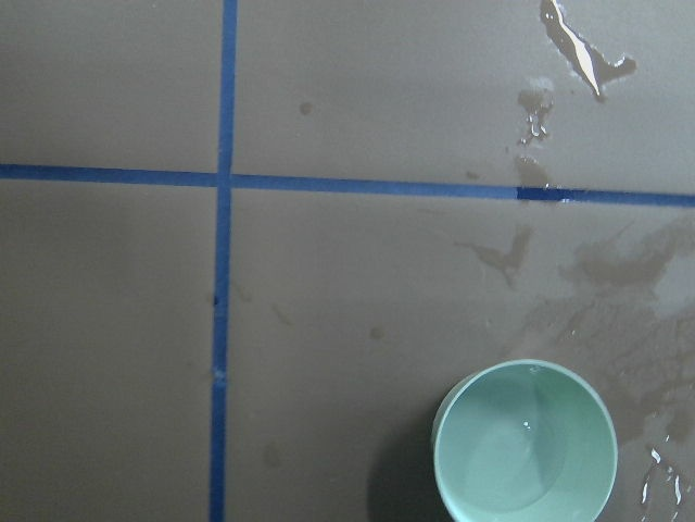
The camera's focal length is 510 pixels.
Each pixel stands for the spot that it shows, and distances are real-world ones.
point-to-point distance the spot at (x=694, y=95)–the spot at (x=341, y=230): 300 mm
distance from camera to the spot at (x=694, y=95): 394 mm
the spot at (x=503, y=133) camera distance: 372 mm
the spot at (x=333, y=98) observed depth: 358 mm
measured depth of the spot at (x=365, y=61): 362 mm
